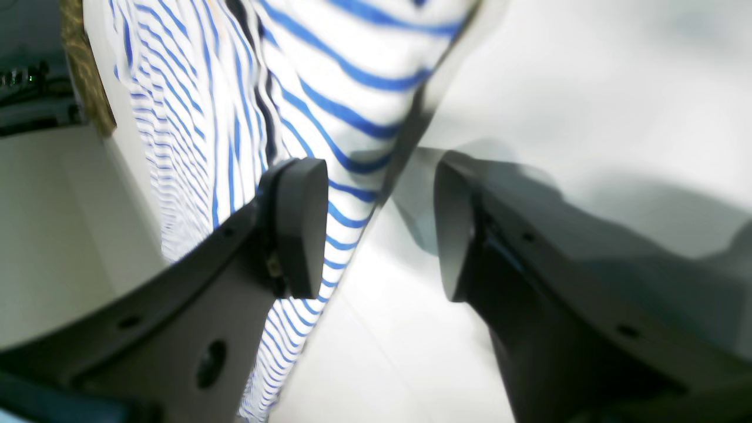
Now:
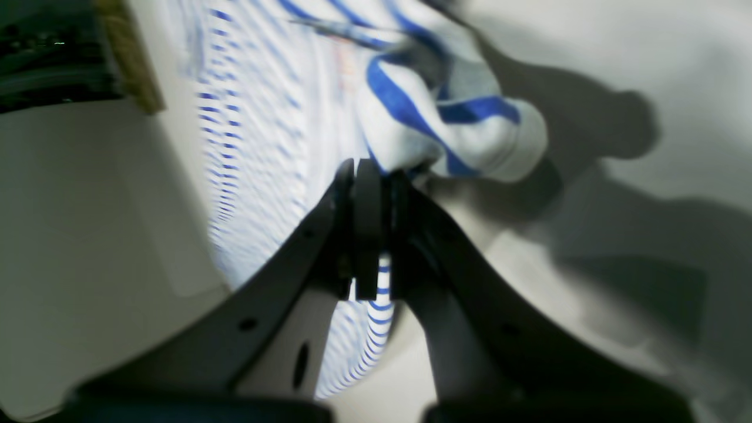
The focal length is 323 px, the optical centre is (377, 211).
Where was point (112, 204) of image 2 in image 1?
[63, 230]
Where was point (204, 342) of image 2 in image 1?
on the gripper
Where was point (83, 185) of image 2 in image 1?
[32, 212]
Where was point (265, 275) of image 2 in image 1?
on the gripper
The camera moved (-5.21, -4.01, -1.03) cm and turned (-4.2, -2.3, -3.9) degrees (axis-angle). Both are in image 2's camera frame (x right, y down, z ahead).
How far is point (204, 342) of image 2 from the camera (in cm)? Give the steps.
Match in image 1: it moves with the camera, so can't triangulate
Depth ≈ 5.3 cm
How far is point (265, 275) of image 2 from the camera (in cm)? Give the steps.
Match in image 1: it moves with the camera, so can't triangulate
Depth ≈ 6.9 cm
